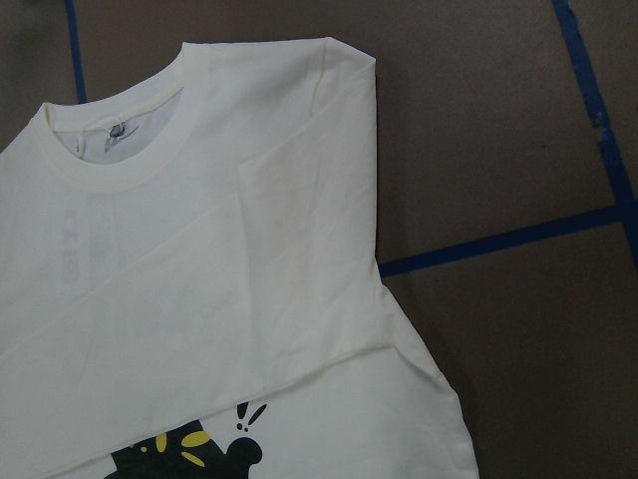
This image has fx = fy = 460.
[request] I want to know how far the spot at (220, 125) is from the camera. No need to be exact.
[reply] 379 mm.
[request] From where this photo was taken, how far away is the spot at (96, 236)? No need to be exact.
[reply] I'd estimate 417 mm.
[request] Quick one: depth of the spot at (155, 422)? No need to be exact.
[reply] Approximately 375 mm.
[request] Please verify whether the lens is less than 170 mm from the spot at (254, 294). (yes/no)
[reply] No
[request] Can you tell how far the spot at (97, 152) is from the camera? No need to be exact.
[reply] It's 425 mm away.
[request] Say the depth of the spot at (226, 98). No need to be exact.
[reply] Somewhere near 380 mm.
